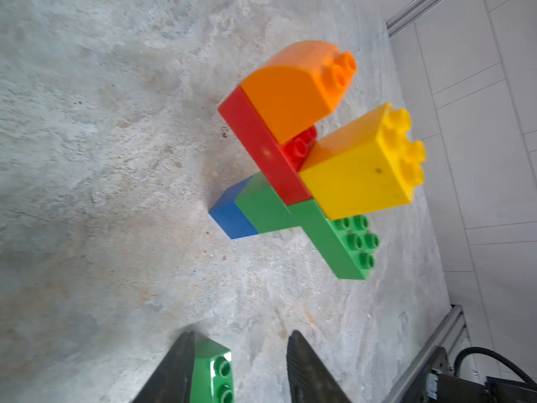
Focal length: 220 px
To bring the yellow brick near (361,172) to the horizontal middle of the image, push it to the left.
With respect to the fingertips, the long green brick near (343,239) shows up on the right side of the frame.
The way the yellow brick near (361,172) must go, vertically in the frame, to land at the long green brick near (343,239) is down.
